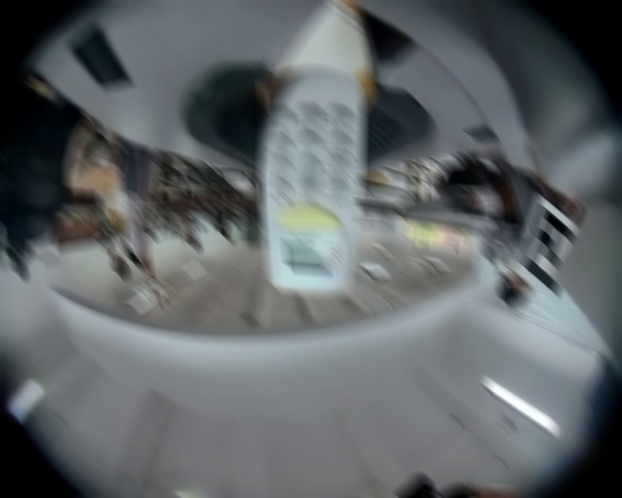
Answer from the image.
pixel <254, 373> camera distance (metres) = 1.2
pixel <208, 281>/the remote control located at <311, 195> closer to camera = remote control located at <311, 195>
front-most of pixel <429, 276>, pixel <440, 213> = pixel <440, 213>
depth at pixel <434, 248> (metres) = 4.7
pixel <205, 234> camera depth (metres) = 4.9
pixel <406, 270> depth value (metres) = 5.2
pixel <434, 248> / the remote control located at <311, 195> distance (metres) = 6.7
